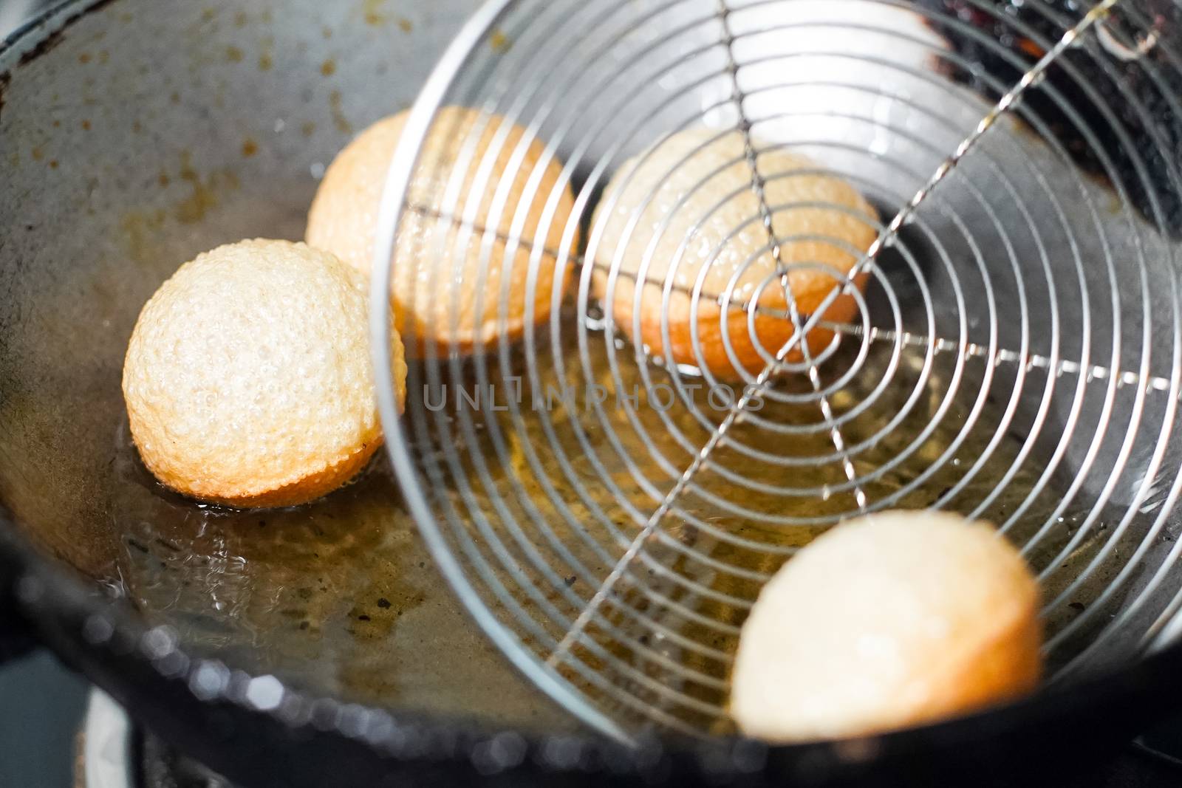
how big is the fried puri ball at (886,630) lengthwise
I need it in cm.
Approx. 5.2 centimetres

Depth to the fried puri ball at (886,630), please. I need it in cm.
Approx. 23.1 centimetres

